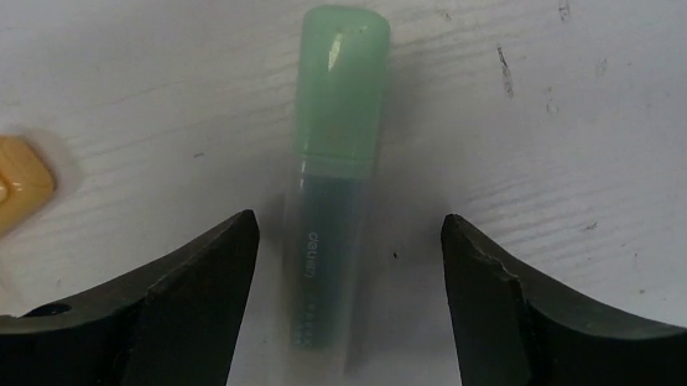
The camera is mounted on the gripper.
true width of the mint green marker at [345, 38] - 0.8 inches.
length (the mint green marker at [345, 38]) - 4.1 inches.
